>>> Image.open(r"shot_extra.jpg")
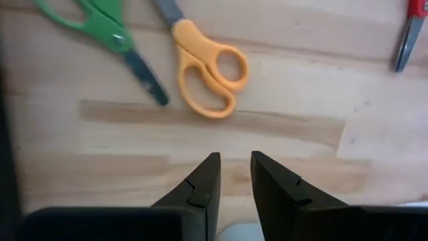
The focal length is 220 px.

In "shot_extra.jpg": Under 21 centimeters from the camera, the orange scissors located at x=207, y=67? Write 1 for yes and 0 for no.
1
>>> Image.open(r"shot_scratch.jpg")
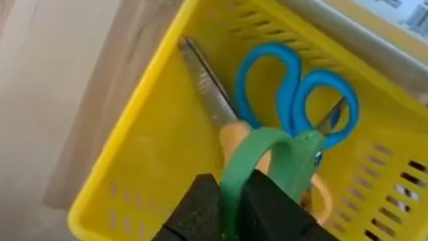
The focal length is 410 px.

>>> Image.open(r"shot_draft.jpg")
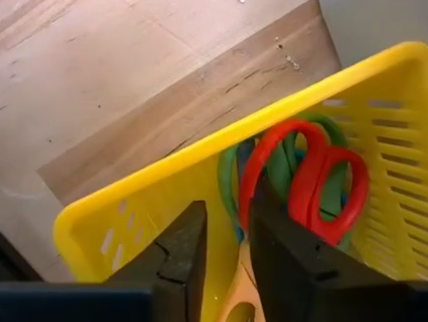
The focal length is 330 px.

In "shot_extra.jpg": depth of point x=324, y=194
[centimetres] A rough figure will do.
about 6 centimeters
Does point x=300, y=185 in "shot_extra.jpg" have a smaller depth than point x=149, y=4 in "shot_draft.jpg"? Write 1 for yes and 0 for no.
1
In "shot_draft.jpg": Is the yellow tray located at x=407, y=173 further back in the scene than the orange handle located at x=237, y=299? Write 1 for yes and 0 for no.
0
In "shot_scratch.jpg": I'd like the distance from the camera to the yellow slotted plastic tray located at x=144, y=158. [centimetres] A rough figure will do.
about 21 centimeters
